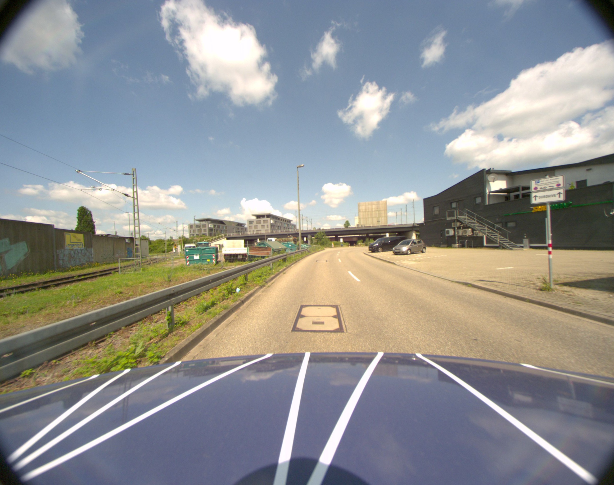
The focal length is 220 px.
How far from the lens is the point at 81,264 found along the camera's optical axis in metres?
21.1

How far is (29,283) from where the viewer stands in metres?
13.6

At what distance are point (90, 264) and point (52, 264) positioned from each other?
5.75 m

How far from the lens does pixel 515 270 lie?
10.5m

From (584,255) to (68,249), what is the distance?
41.5 meters

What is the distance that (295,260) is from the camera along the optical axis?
57.0 feet

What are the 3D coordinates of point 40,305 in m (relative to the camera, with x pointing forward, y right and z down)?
(6.93, -8.60, 1.95)

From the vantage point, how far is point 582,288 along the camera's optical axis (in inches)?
260

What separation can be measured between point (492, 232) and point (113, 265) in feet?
140

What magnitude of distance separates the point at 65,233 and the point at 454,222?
4109cm

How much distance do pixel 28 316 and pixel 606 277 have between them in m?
18.8

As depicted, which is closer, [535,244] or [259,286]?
[259,286]

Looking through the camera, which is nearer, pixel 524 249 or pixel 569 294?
pixel 569 294

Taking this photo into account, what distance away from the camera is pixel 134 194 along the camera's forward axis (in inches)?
612

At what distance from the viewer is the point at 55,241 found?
17704mm

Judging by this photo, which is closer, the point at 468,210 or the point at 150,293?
the point at 150,293

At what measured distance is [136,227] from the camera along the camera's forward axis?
51.0ft

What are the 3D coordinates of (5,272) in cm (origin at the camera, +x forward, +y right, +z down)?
(1383, -1944, 179)

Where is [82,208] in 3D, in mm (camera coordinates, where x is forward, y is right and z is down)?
(65057, -68252, -11031)

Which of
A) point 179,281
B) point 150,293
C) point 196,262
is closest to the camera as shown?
point 150,293

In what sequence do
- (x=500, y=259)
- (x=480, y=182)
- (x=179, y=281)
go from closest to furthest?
(x=179, y=281) → (x=500, y=259) → (x=480, y=182)

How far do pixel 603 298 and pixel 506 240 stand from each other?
67.0 feet

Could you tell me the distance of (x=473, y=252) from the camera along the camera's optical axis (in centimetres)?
2247
